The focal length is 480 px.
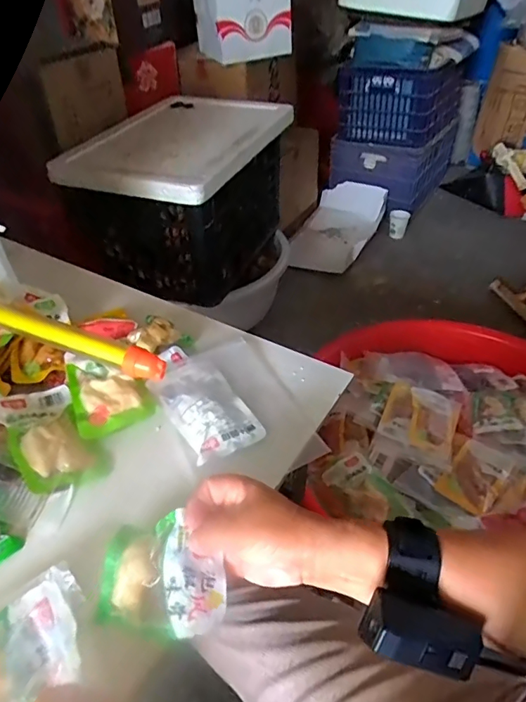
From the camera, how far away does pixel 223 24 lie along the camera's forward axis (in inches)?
49.55

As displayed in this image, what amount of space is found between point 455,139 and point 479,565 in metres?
2.072

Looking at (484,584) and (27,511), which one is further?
(27,511)

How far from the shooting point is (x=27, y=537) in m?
0.427

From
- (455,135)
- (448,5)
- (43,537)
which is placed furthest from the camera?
(455,135)

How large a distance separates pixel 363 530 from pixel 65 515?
281mm

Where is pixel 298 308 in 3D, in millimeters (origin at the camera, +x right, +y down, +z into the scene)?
(111, -133, 1483)

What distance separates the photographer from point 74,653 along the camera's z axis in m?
0.334

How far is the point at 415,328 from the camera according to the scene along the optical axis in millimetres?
1050

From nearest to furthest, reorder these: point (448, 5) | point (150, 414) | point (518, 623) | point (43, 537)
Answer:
point (518, 623)
point (43, 537)
point (150, 414)
point (448, 5)

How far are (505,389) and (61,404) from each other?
0.835 meters

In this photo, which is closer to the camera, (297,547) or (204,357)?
(297,547)

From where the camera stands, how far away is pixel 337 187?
1.822 m

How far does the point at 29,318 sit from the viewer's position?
52.7 cm

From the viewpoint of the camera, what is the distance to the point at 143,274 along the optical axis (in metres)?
1.142

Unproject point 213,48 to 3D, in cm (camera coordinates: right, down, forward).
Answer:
(-13.9, -84.8, 133.1)

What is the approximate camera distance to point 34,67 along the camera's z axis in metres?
1.059

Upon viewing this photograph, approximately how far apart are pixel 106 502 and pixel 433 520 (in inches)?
20.08

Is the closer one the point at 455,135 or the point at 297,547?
the point at 297,547

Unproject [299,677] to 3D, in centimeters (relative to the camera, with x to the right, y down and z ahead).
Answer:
(3.1, 27.8, 40.4)

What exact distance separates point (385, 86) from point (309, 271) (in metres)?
0.667

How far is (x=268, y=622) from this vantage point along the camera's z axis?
1.450 ft

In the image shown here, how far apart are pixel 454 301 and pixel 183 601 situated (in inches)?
52.66
